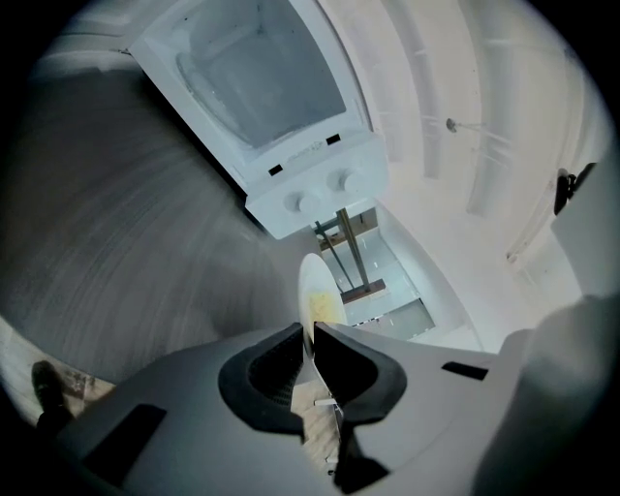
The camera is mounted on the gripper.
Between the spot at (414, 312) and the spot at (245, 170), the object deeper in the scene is the spot at (414, 312).
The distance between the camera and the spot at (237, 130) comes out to 20 centimeters.
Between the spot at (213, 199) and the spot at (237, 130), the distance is 14 centimeters.
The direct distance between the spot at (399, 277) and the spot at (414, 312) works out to 102 centimeters.
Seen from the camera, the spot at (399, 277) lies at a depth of 368 centimeters.
